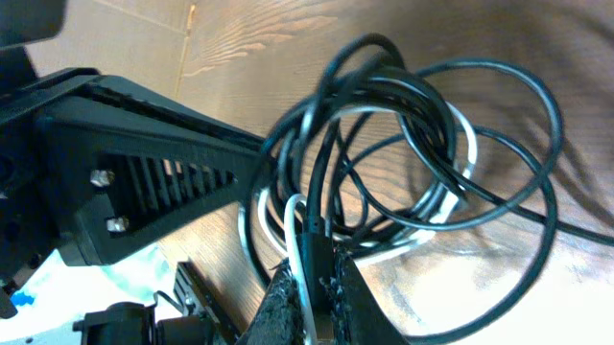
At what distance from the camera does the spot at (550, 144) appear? about 6.2 in
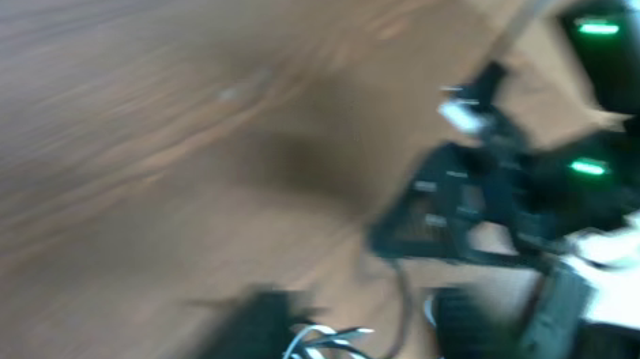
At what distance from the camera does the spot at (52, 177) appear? about 16.5 in
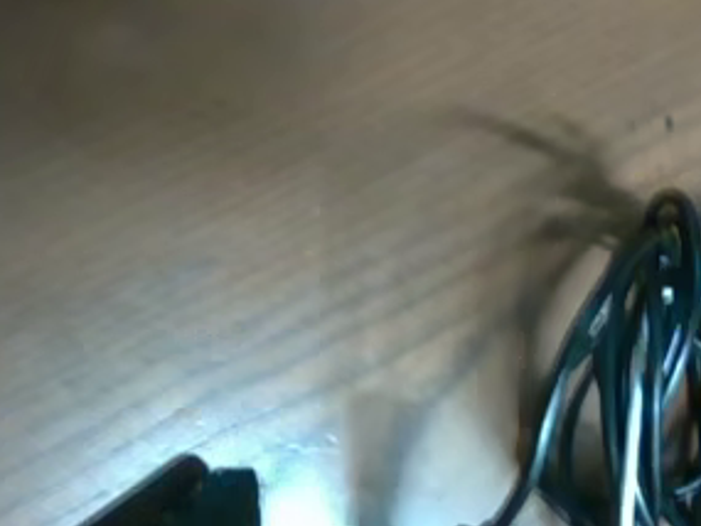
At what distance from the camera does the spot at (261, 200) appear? about 9.6 in
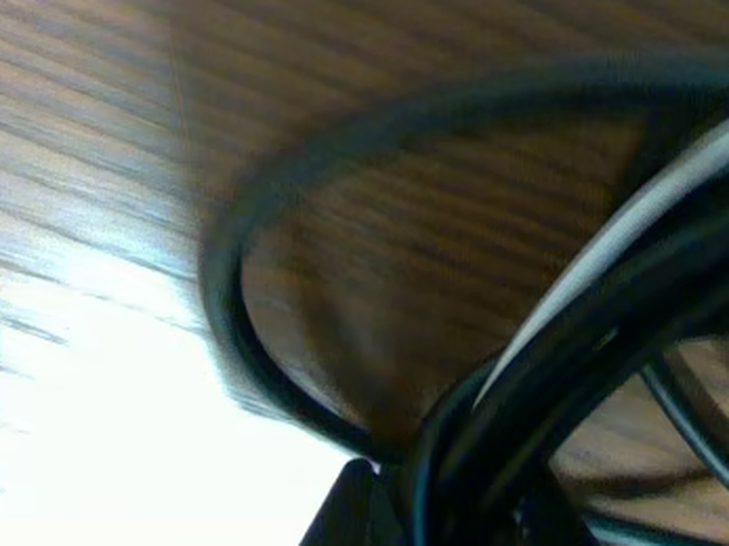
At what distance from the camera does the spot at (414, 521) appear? about 3.4 in
